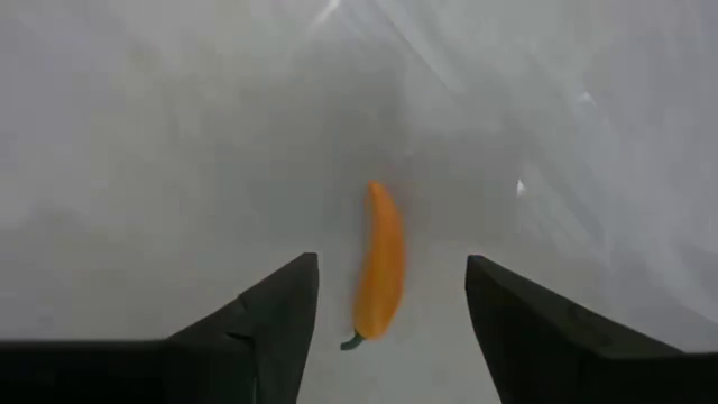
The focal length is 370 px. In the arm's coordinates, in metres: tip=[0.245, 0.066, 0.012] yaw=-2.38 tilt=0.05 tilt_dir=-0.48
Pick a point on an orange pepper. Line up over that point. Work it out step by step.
Orange pepper: pixel (379, 264)
Going straight down, the gripper lands at: (393, 244)
Offset right in the picture ≈ -0.004 m
Offset up in the picture ≈ -0.007 m
Picture right, in the arm's axes = (cos(yaw), sin(yaw)) = (cos(-2.38), sin(-2.38)) = (-0.724, -0.690)
Picture up, in the arm's axes = (-sin(yaw), cos(yaw)) = (0.690, -0.724)
Move = offset right × picture right + offset up × picture up = -0.004 × (-0.724, -0.690) + (-0.007) × (0.690, -0.724) = (-0.002, 0.008) m
New position = tip + move = (0.245, 0.066) + (-0.002, 0.008) = (0.243, 0.074) m
Distance to move = √((-0.002)² + 0.008²) = 0.008 m
Lined up to begin with (within 0.02 m)? 0.008 < 0.02, so yes
